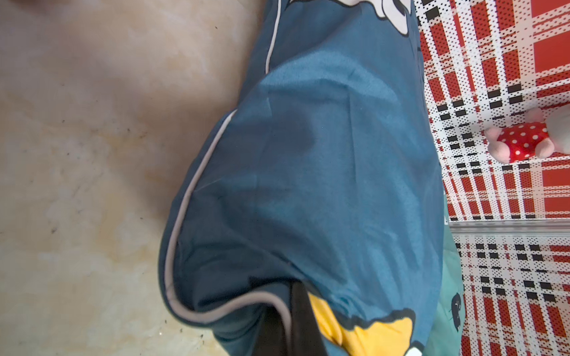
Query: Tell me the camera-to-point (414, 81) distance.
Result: About 213 millimeters.
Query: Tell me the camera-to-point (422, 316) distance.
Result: About 154 millimeters.
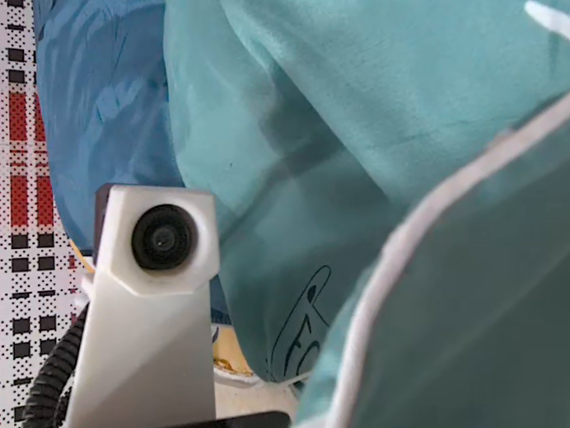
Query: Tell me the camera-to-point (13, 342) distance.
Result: About 758 millimeters.
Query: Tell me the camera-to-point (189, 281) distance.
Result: About 177 millimeters.
